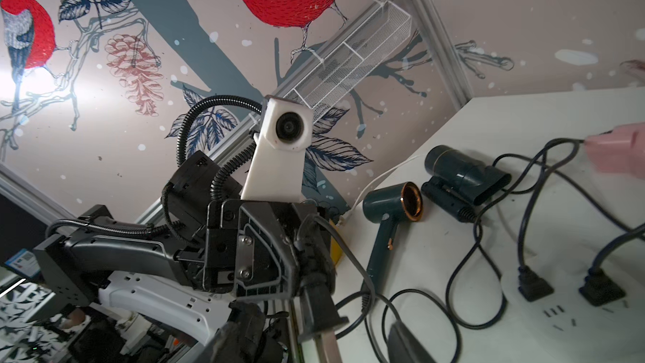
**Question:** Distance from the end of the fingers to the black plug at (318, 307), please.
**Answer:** 0.5 in

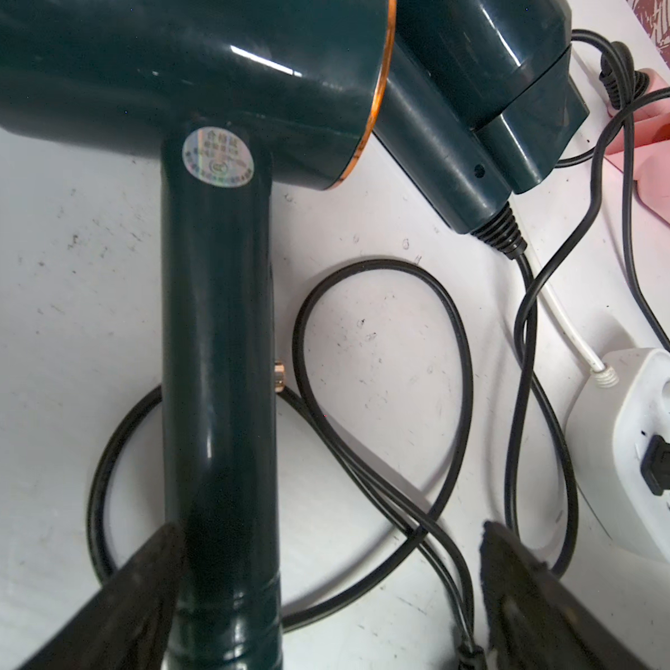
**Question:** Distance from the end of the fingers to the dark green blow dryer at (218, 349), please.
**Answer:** 2.2 in

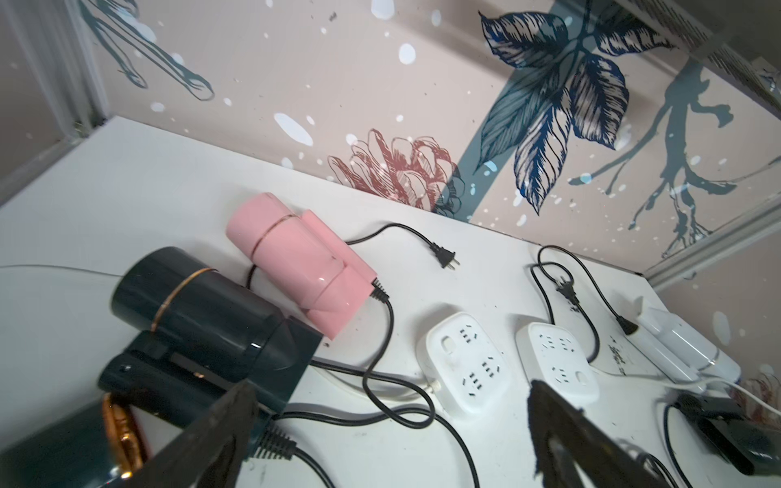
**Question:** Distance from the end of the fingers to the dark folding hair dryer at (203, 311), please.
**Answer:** 7.5 in

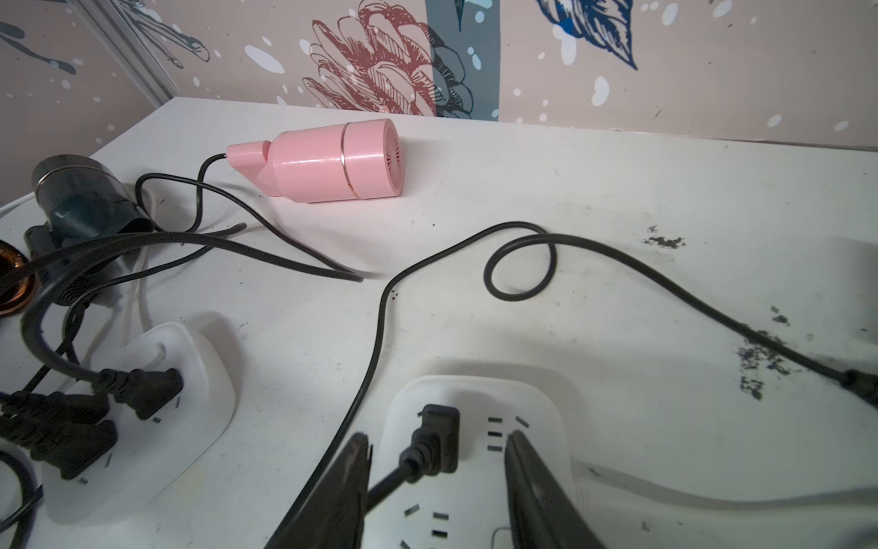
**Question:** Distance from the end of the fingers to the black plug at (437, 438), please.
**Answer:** 1.7 in

